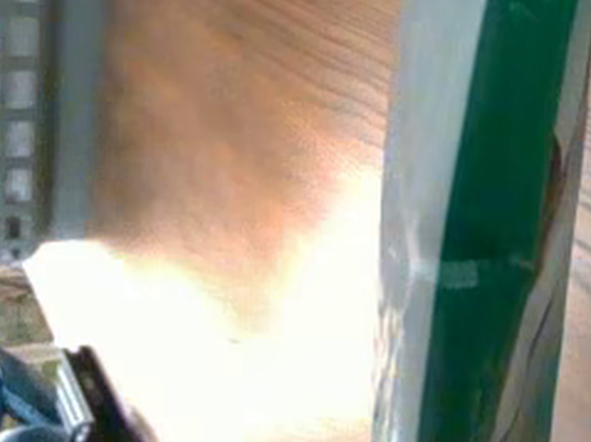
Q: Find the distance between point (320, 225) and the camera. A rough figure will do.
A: ~33 centimetres
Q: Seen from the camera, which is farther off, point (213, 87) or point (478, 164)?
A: point (213, 87)
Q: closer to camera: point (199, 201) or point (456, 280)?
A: point (456, 280)
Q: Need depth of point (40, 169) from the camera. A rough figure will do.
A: ~60 centimetres
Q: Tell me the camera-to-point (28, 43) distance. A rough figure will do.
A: ~55 centimetres
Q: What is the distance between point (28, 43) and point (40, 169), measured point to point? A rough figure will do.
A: ~9 centimetres
